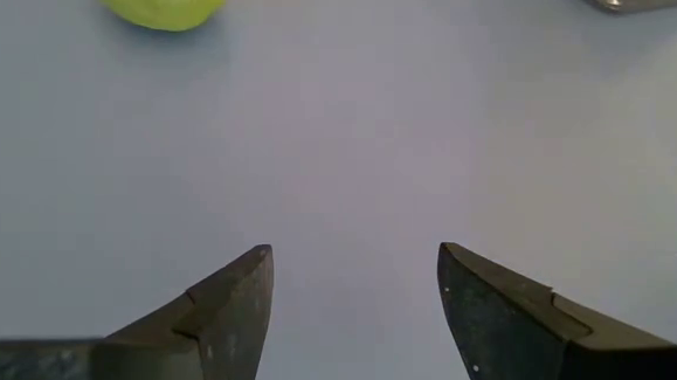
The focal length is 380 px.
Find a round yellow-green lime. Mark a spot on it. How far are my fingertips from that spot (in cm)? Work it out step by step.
Where the fingertips would meet: pixel (355, 265), depth ~ 10.9 cm
Round yellow-green lime: pixel (170, 9), depth ~ 16.5 cm
Ahead = object depth - fingertip depth = 16.5 - 10.9 = 5.6 cm
Right of the fingertips ~ -7.6 cm
Down from the fingertips ~ -10.2 cm
Total distance = sqrt(ahead**2 + right**2 + down**2) = sqrt(5.6**2 + (-7.6)**2 + (-10.2)**2) = 13.9 cm
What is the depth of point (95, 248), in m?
0.158
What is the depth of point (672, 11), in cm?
25.6
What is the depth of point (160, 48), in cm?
18.9
